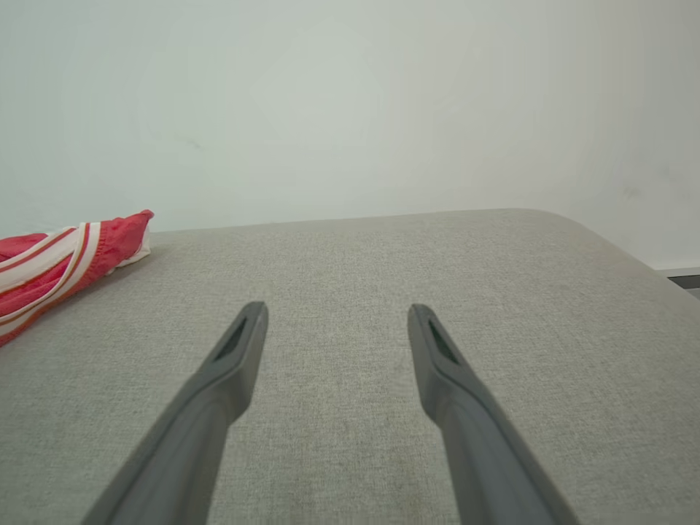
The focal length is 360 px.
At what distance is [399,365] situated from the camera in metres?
0.235

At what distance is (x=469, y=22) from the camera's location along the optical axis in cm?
58.5

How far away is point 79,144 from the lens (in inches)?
25.37

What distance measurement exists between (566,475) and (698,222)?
36.89 inches

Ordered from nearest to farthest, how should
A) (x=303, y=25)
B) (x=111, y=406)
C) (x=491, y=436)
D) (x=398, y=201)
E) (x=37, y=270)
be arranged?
(x=491, y=436), (x=111, y=406), (x=37, y=270), (x=303, y=25), (x=398, y=201)

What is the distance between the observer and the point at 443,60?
610mm

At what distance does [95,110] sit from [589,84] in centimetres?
88.2

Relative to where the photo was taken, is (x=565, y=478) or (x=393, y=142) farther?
(x=393, y=142)

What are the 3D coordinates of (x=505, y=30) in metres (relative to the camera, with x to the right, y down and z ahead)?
(0.258, -0.386, 0.593)

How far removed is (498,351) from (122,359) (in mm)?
261

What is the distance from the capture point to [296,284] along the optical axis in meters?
0.319

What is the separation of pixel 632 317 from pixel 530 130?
0.507 metres

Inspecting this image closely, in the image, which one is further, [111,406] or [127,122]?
[127,122]

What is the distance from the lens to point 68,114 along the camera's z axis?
0.618 metres

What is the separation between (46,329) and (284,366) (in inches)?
7.95

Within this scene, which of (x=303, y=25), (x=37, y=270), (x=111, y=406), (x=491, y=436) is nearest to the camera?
(x=491, y=436)

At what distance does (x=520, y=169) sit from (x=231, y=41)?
1.881 ft

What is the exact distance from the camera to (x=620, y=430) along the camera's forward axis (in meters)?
0.194

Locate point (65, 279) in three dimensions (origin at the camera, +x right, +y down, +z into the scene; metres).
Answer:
(-0.234, 0.014, 0.285)

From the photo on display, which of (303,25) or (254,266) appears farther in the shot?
(303,25)

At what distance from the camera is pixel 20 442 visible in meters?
0.195

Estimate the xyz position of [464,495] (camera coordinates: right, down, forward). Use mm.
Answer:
(21, 44, 67)

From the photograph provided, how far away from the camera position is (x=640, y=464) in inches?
7.01
